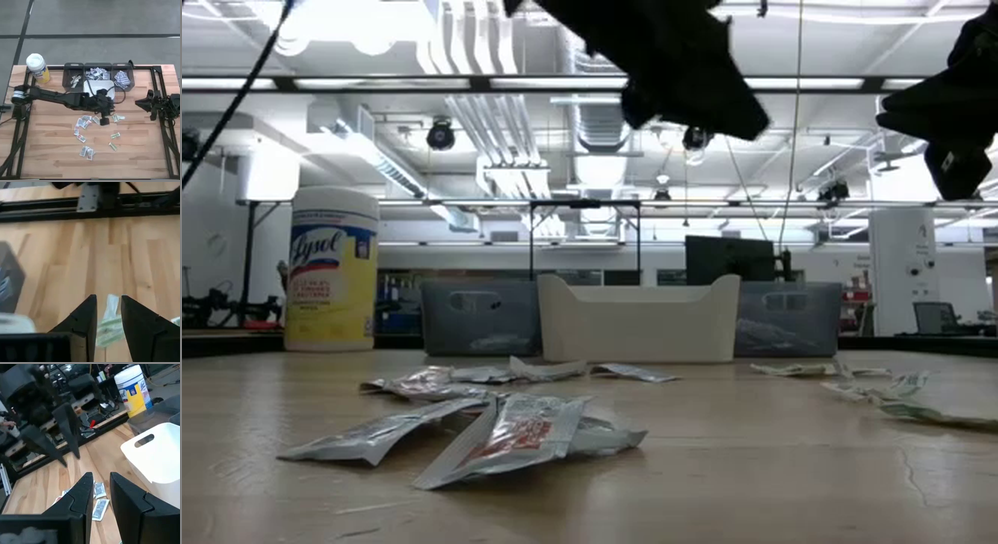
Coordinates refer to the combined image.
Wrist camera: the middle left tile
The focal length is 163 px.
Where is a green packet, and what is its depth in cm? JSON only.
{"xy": [109, 321], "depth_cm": 27.8}
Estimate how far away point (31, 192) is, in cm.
52.3
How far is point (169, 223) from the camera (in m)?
0.391
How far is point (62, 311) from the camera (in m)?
0.297
